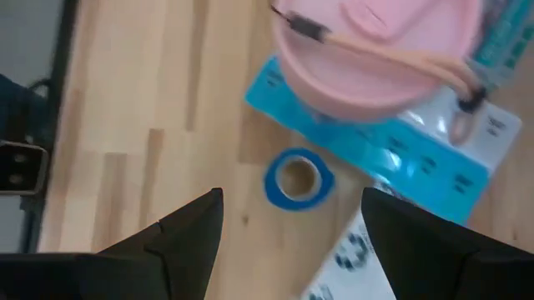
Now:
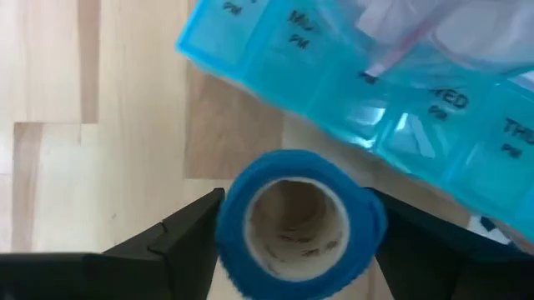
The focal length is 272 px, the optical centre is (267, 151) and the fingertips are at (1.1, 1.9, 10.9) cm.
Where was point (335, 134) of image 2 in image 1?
[314, 141]
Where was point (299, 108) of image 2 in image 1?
[298, 127]
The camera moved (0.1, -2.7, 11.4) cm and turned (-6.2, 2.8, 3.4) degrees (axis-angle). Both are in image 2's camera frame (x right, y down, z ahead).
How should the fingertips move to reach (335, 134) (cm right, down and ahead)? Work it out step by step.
Same point in image 1: (314, 141)
Lens distortion: small
Corrected for the turn = (314, 141) rotated by (6.2, -2.8, -3.4) degrees = (299, 109)
Disparity in x = 299 - 335 = -36 px
Pixels from centre = 299 - 267 = 32 px
Depth = (focal length * move right - pixels from centre * move ahead) / disparity = (272 * 0.1 - 32 * 11.4) / (-36) = (27.2 - 364.8) / (-36) = -337.6 / (-36) = 9.4 cm
Right of the camera = (x - centre x) * depth / focal length = (335 - 267) * 9.4 / 272 = 2.4 cm
Down from the camera = (y - centre y) * depth / focal length = (134 - 151) * 9.4 / 272 = -0.6 cm
Offset = (right, down, depth) - fingertips = (2.4, -0.6, 9.4) - (1.1, 1.9, 10.9) = (1.3, -2.5, -1.5) cm
Between the fingers? no
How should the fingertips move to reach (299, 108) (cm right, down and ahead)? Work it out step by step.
Same point in image 1: (298, 127)
Lens distortion: small
Corrected for the turn = (298, 127) rotated by (6.2, -2.8, -3.4) degrees = (283, 96)
Disparity in x = 283 - 299 = -16 px
Pixels from centre = 283 - 267 = 16 px
Depth = (focal length * move right - pixels from centre * move ahead) / disparity = (272 * 0.1 - 16 * 11.4) / (-16) = (27.2 - 182.4) / (-16) = -155.2 / (-16) = 9.7 cm
Right of the camera = (x - centre x) * depth / focal length = (299 - 267) * 9.7 / 272 = 1.1 cm
Down from the camera = (y - centre y) * depth / focal length = (108 - 151) * 9.7 / 272 = -1.5 cm
Offset = (right, down, depth) - fingertips = (1.1, -1.5, 9.7) - (1.1, 1.9, 10.9) = (0.0, -3.4, -1.2) cm
Between the fingers? no
